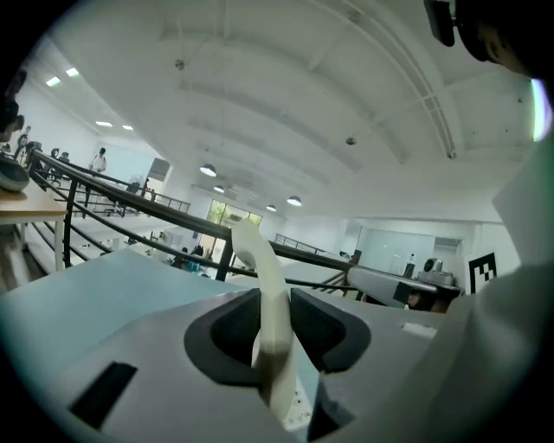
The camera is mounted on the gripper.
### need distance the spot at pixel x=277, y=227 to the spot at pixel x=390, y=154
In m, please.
About 5.661 m apart.

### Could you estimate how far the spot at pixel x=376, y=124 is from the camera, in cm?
It's about 178.5 cm away.

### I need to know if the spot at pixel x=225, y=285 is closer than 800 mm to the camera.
yes

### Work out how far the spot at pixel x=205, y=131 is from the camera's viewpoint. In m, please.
Close to 3.414 m.

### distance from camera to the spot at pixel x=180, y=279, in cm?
Estimated at 48.1 cm.

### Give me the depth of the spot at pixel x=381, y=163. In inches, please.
106.7 in or so.

